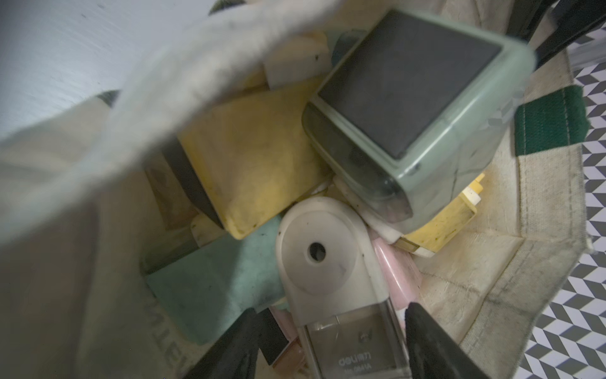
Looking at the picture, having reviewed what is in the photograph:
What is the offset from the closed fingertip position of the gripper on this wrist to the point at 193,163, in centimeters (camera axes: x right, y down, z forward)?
(-4.7, -6.2, -1.6)

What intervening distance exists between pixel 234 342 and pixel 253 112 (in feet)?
0.264

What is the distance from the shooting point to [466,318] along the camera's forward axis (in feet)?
0.516

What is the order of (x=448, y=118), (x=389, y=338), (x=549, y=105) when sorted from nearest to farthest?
(x=448, y=118) → (x=389, y=338) → (x=549, y=105)

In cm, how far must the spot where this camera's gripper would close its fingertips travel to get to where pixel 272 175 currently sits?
6.2

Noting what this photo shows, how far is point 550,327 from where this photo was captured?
0.400 m

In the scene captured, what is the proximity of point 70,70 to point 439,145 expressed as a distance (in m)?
0.259

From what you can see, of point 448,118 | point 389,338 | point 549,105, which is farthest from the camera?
point 549,105

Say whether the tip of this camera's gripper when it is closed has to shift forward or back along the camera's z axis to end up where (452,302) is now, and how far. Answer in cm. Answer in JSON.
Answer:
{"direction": "forward", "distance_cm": 7.5}

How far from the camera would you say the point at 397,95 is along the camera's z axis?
2.71 inches

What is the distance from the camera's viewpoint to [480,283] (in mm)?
168

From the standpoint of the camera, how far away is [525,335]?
0.424ft

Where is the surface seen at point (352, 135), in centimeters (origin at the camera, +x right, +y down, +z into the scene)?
(1.6, -1.9, 7.3)

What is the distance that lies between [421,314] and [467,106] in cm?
6.7

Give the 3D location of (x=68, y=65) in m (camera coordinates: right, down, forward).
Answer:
(-0.187, -0.093, 0.165)

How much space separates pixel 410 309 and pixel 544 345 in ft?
1.862

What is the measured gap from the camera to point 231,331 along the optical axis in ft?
0.265

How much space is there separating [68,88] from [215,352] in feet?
0.728

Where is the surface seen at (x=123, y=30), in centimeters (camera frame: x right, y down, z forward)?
(-15.8, -13.1, 18.2)

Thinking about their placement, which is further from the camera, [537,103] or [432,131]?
[537,103]

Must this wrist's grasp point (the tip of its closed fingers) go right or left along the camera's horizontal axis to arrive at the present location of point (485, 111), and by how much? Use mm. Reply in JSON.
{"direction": "right", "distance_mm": 46}

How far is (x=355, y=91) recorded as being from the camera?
2.98 inches

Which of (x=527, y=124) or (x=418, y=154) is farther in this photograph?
(x=527, y=124)

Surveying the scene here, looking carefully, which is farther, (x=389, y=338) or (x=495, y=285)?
(x=495, y=285)

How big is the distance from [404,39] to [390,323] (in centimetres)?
10.3

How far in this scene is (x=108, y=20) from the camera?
17.6 centimetres

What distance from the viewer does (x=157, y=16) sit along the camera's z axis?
194 mm
